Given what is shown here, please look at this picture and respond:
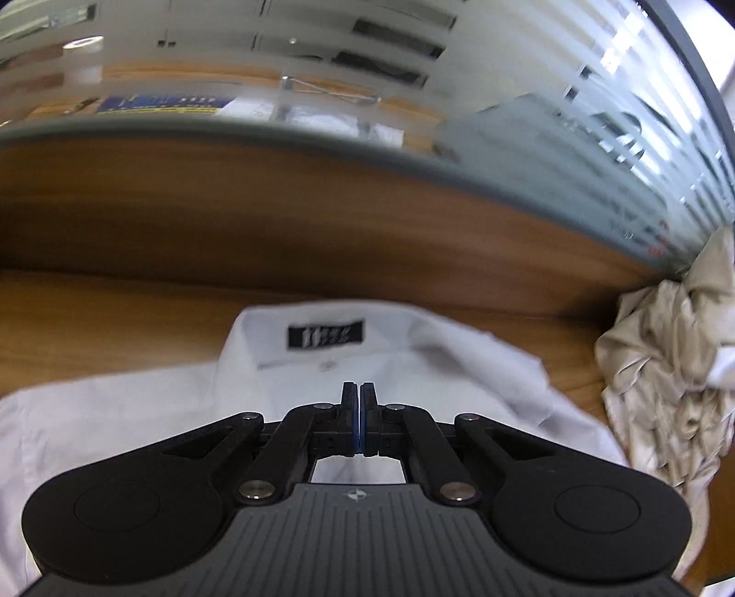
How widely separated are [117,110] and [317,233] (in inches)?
6.27

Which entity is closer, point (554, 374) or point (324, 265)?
point (324, 265)

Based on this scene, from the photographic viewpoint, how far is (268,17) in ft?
0.396

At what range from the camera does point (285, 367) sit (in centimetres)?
24.0

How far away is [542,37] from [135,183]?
0.861 ft

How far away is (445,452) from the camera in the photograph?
7.2 centimetres

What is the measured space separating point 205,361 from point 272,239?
0.098 metres

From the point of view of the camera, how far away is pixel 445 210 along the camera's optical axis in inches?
9.21

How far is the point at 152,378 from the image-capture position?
20.4cm

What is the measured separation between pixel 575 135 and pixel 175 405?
0.342m

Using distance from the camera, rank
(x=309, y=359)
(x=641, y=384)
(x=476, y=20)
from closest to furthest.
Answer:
1. (x=476, y=20)
2. (x=309, y=359)
3. (x=641, y=384)

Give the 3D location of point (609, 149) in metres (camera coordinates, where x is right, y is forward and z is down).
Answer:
(0.198, 0.207, -0.127)

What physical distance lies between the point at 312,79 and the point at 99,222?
16.9cm

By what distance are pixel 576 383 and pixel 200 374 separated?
0.394 meters

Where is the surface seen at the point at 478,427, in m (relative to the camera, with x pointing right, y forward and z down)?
(0.030, 0.086, 0.033)

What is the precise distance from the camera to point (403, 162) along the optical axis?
0.655ft

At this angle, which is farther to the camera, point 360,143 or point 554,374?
point 554,374

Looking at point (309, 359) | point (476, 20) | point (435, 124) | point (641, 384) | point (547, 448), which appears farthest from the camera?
point (641, 384)

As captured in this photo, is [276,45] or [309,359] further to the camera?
[309,359]

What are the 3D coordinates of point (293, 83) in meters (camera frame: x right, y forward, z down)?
(-0.039, 0.155, -0.119)

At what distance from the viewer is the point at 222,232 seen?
8.42 inches

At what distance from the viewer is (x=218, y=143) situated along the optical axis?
16.4 cm

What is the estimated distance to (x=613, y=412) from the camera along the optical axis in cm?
33.6
